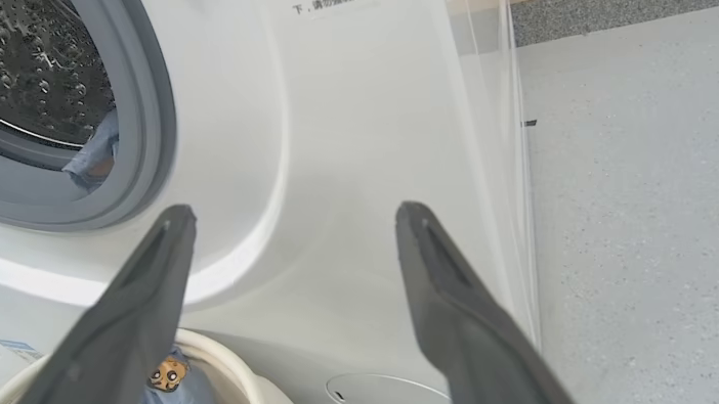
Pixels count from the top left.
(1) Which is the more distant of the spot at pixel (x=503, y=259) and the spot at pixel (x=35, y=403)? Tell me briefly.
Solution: I'd go with the spot at pixel (x=503, y=259).
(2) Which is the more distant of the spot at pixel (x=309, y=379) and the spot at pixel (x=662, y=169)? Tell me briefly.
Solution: I'd go with the spot at pixel (x=662, y=169).
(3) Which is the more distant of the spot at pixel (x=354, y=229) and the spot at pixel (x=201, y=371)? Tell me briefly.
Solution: I'd go with the spot at pixel (x=201, y=371).
